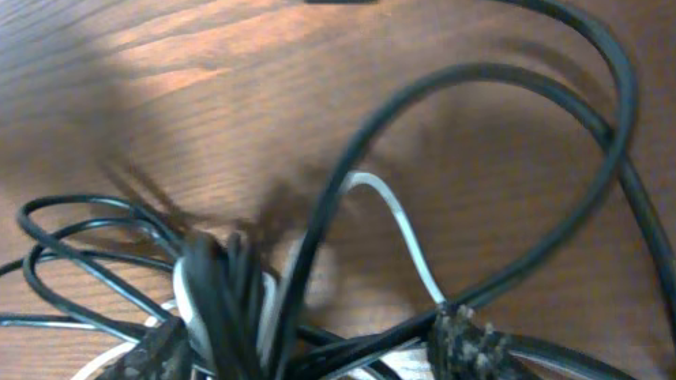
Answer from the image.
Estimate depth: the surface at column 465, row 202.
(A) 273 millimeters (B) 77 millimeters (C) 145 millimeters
C
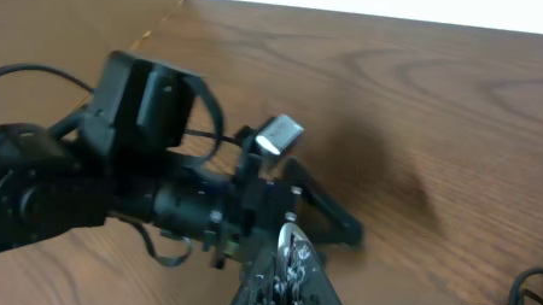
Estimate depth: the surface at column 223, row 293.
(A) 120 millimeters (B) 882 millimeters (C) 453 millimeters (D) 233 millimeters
C
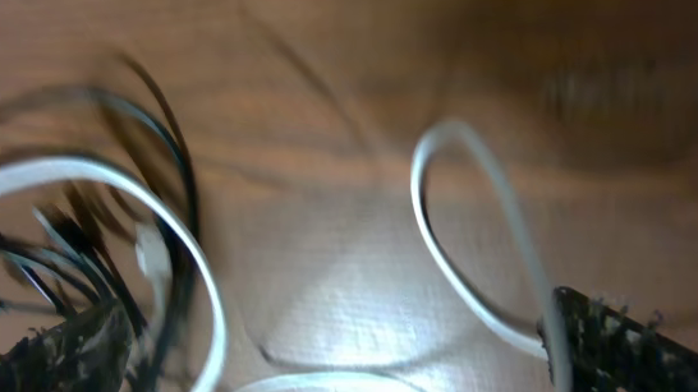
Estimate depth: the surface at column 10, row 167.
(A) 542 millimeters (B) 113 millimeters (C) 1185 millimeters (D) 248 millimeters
D
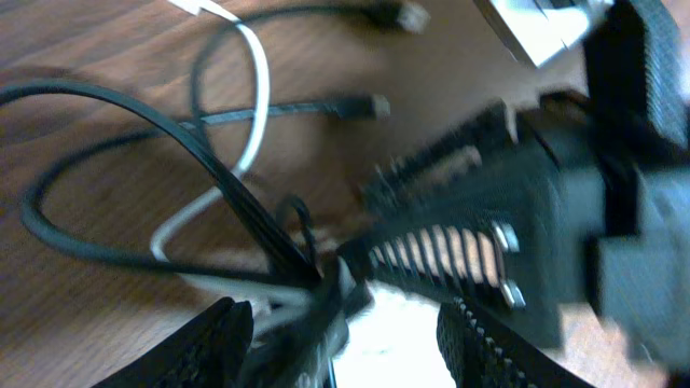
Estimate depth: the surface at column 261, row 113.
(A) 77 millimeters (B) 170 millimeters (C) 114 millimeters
B
